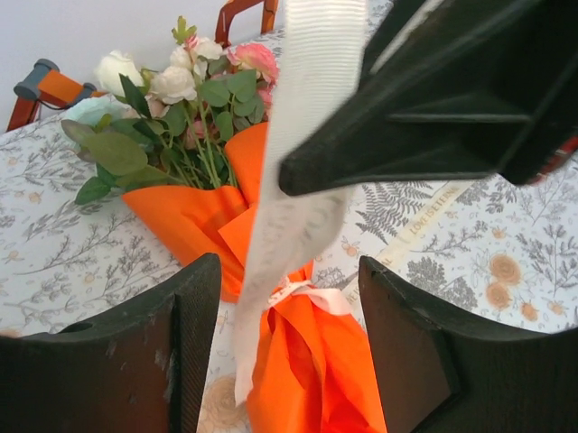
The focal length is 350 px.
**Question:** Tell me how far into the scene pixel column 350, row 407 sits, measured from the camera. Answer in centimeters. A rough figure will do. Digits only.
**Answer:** 30

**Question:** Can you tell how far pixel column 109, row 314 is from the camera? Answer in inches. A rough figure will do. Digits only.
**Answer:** 3

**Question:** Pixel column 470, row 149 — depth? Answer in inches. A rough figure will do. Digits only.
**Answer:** 5

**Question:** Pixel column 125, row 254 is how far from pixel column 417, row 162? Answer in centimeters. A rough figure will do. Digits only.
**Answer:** 36

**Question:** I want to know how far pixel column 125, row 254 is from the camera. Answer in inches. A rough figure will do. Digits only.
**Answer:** 16

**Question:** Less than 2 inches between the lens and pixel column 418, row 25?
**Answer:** no

